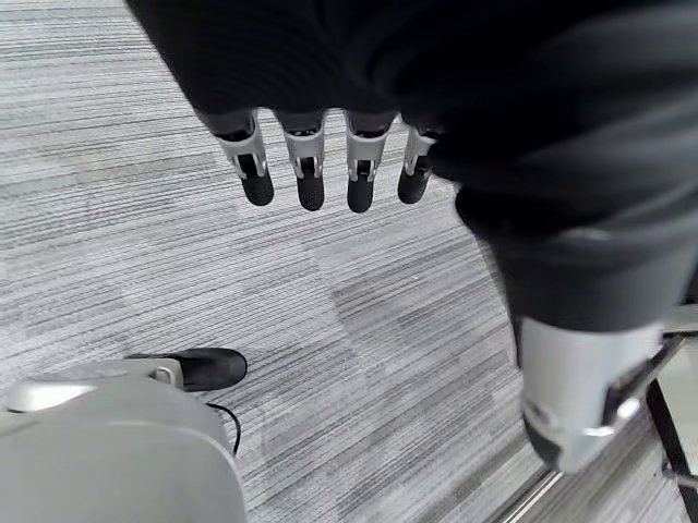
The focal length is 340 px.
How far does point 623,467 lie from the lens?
3.093ft

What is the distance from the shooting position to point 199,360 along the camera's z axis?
542mm

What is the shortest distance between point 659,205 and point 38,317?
0.681 meters

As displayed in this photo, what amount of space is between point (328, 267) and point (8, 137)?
547 mm

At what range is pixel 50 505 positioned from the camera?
117 mm

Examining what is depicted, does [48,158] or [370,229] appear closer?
[48,158]

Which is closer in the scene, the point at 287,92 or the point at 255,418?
the point at 287,92

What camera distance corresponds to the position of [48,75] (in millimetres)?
560

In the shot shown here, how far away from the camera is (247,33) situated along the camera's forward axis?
0.056m

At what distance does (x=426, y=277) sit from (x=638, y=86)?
76.8 centimetres

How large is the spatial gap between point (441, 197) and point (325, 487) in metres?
0.680

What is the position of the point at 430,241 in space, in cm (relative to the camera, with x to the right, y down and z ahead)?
(17.4, -9.4, 81.4)

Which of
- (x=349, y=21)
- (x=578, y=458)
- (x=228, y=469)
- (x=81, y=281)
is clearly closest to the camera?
(x=349, y=21)

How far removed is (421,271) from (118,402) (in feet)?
2.261

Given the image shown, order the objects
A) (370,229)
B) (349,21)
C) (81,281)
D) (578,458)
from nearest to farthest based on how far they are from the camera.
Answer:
(349,21)
(578,458)
(81,281)
(370,229)

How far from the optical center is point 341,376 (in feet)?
2.181

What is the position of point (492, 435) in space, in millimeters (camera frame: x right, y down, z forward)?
(308, 353, 784)

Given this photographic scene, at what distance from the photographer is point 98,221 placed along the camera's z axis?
55.1 cm

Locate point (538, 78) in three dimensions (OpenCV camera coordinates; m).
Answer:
(0.019, -0.021, 0.037)

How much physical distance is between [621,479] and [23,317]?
4.486 feet

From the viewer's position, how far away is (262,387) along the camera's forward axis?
601 millimetres

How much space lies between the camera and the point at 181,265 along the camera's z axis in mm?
586

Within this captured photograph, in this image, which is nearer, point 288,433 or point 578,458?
point 578,458
